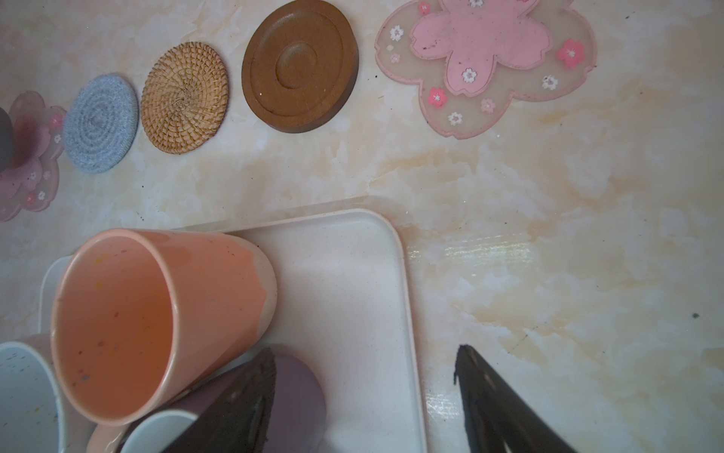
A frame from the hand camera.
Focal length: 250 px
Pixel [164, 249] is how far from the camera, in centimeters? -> Close to 12.7 cm.
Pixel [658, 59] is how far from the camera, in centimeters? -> Close to 16.2 cm.
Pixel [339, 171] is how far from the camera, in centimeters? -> Close to 21.0 cm.
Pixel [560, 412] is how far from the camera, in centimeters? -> Close to 15.7 cm.
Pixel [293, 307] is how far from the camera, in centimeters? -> Close to 20.4 cm.
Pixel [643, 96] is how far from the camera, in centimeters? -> Close to 16.2 cm.
